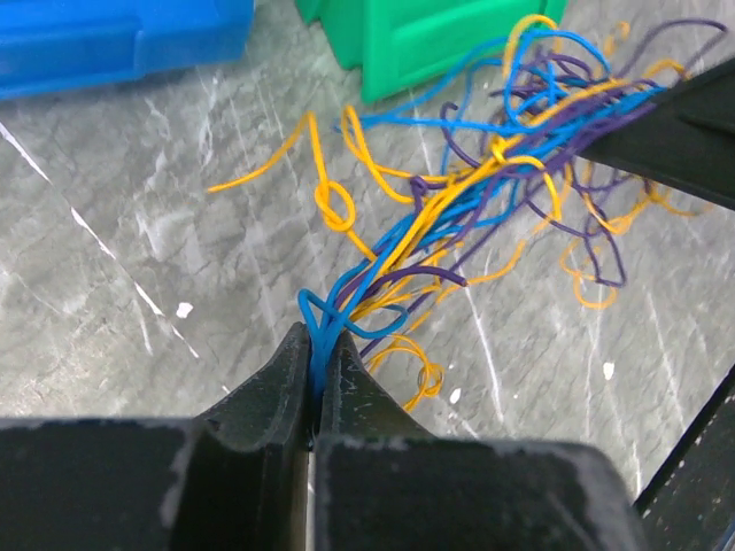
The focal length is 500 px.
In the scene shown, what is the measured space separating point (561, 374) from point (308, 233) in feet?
0.547

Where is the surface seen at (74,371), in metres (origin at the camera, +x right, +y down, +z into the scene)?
(-0.119, 0.039, 0.194)

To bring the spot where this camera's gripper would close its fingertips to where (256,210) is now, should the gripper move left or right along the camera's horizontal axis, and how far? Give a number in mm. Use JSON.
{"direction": "left", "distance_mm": 38}

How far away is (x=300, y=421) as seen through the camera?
3.11 inches

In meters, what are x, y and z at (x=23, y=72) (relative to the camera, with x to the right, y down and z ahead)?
(-0.118, -0.070, 0.164)

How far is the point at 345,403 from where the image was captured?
0.088 m

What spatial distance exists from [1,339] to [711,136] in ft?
0.901

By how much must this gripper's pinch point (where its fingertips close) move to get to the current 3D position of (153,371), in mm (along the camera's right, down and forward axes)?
(-78, 22, 57)

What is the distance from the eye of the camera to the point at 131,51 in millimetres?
172

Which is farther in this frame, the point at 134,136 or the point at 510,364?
the point at 510,364

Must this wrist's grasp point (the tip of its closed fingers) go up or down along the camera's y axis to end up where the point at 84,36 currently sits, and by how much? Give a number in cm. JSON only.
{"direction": "up", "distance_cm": 9.6}

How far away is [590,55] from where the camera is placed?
1.025 ft

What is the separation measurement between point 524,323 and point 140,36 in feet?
0.749

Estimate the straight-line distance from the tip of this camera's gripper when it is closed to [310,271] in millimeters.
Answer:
90

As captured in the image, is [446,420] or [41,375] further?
[446,420]

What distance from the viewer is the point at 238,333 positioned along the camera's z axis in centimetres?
22.0

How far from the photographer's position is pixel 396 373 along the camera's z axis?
0.249m

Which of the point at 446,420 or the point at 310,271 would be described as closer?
the point at 310,271

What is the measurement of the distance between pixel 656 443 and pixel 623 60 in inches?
9.56

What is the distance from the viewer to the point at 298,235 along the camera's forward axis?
0.234m

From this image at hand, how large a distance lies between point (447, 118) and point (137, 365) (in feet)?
0.645

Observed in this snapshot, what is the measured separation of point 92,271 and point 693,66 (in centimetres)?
39.5

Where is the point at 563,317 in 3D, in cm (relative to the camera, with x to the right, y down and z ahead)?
(11.3, 2.4, 29.1)

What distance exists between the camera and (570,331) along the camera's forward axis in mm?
292

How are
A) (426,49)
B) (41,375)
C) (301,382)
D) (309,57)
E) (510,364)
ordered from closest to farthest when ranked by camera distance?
1. (301,382)
2. (41,375)
3. (426,49)
4. (309,57)
5. (510,364)

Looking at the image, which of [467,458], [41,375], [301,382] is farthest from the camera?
[41,375]

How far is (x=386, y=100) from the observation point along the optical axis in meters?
0.257
